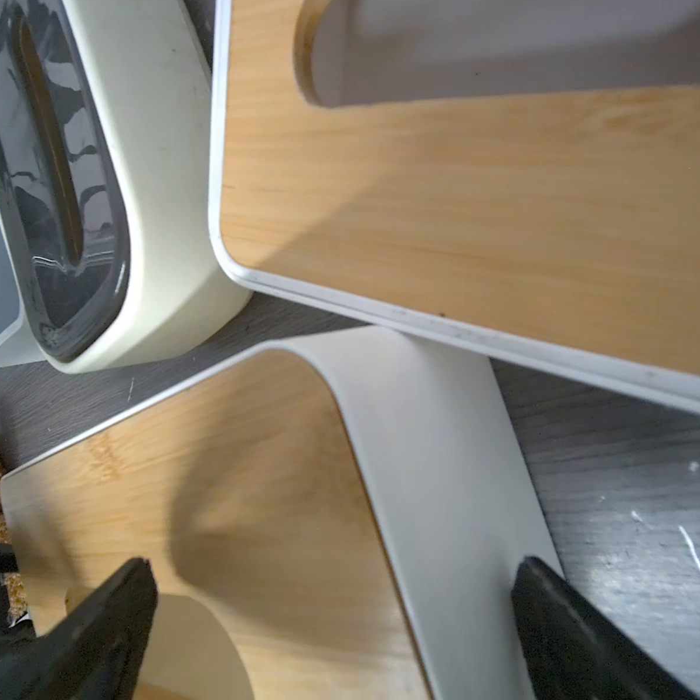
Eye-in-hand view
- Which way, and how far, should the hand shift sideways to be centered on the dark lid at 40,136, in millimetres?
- Left: 132 millimetres
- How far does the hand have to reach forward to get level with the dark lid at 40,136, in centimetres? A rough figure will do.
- 13 centimetres
